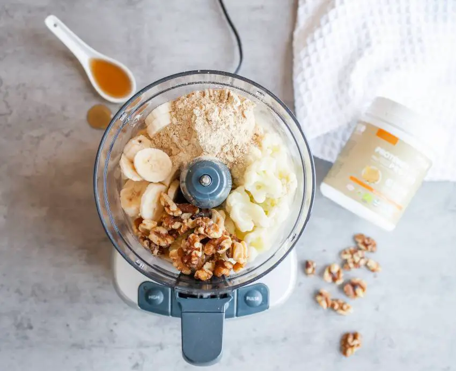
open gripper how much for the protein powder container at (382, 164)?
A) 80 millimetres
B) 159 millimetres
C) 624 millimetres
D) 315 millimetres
A) 80 millimetres
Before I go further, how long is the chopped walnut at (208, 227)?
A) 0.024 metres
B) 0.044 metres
A) 0.024 metres
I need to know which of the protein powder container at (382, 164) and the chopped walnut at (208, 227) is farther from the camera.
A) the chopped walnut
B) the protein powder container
B) the protein powder container
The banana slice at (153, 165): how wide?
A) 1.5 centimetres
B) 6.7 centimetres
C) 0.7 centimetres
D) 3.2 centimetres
D) 3.2 centimetres
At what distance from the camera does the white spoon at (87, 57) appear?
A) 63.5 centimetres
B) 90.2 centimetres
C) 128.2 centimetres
A) 63.5 centimetres
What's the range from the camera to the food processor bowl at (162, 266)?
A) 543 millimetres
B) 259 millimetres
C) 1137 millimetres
A) 543 millimetres
